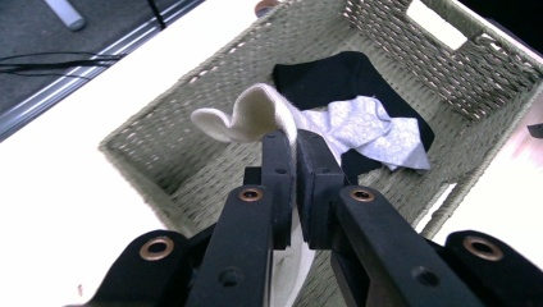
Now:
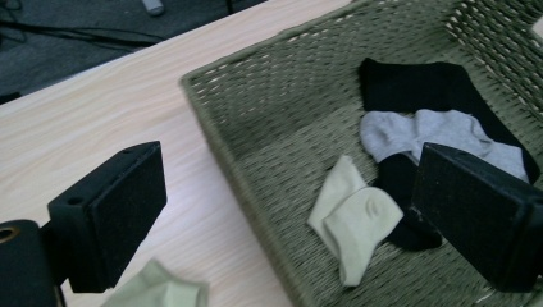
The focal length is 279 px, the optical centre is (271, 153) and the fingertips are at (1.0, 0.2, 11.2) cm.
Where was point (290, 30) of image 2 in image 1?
[186, 75]
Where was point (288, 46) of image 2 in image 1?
[192, 86]
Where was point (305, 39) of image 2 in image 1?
[205, 75]
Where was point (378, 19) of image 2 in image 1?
[272, 36]
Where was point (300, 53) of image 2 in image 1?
[206, 86]
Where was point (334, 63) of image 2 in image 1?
[246, 79]
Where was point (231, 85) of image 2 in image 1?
[150, 131]
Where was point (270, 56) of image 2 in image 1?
[178, 99]
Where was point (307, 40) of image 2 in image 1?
[208, 75]
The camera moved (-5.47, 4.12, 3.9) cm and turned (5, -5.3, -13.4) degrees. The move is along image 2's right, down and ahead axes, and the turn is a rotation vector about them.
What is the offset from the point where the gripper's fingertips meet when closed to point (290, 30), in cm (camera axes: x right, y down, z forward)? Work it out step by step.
In image 1: (186, 75)
Lens distortion: small
Corrected for the turn = (186, 75) rotated by (-5, 5.3, 13.4) degrees = (231, 88)
Shift in x = 231 - 290 = -59 px
Pixels from centre = 231 - 271 = -40 px
Depth = (focal length * move right - pixels from centre * move ahead) / shift = (279 * (-5.47) - (-40) * 3.9) / (-59) = (-1526.13 - (-156)) / (-59) = -1370.13 / (-59) = 23.2 cm
Right of the camera ~ 1.5 cm
Down from the camera ~ -10.4 cm
Offset = (right, down, depth) - fingertips = (1.5, -10.4, 23.2) - (1.0, 0.2, 11.2) = (0.5, -10.6, 12.0) cm
Between the fingers? no
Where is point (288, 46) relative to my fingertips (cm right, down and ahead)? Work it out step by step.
In image 1: (192, 86)
Lens distortion: small
Corrected for the turn = (192, 86) rotated by (-5, 5.3, 13.4) degrees = (234, 99)
Shift in x = 234 - 288 = -54 px
Pixels from centre = 234 - 271 = -37 px
Depth = (focal length * move right - pixels from centre * move ahead) / shift = (279 * (-5.47) - (-37) * 3.9) / (-54) = (-1526.13 - (-144.3)) / (-54) = -1381.83 / (-54) = 25.6 cm
Right of the camera = (x - centre x) * depth / focal length = (288 - 271) * 25.6 / 279 = 1.6 cm
Down from the camera = (y - centre y) * depth / focal length = (46 - 153) * 25.6 / 279 = -9.8 cm
Offset = (right, down, depth) - fingertips = (1.6, -9.8, 25.6) - (1.0, 0.2, 11.2) = (0.6, -10.0, 14.4) cm
Between the fingers? no
